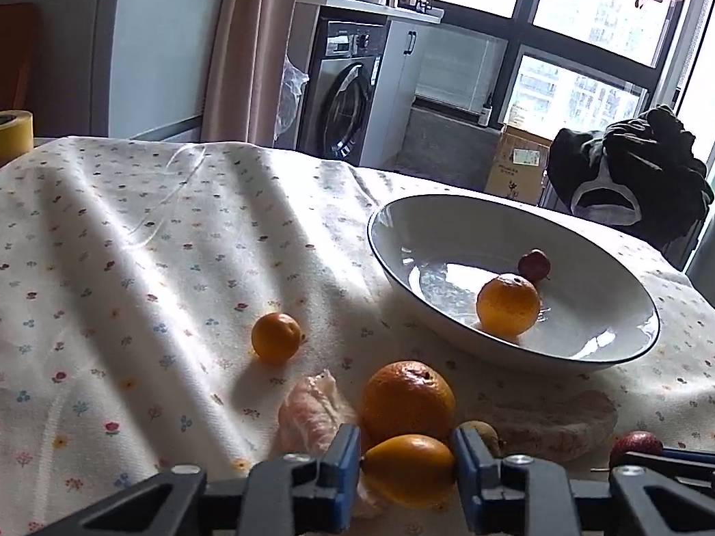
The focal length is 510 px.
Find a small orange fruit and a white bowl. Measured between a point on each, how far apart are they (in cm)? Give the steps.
Small orange fruit: pixel (409, 469), depth ≈ 12.9 cm
White bowl: pixel (440, 247), depth ≈ 37.5 cm
Gap in the image plane ≈ 9.4 cm
Depth gap = 37.5 - 12.9 = 24.6 cm
Distance = √(gap in the image plane² + depth gap²) = √(9.4² + 24.6²) = 26.3 cm
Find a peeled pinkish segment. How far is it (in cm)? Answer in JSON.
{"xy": [314, 407], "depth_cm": 20.5}
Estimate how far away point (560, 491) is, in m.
0.087
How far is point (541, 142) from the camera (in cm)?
235.8
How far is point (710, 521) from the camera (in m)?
0.069
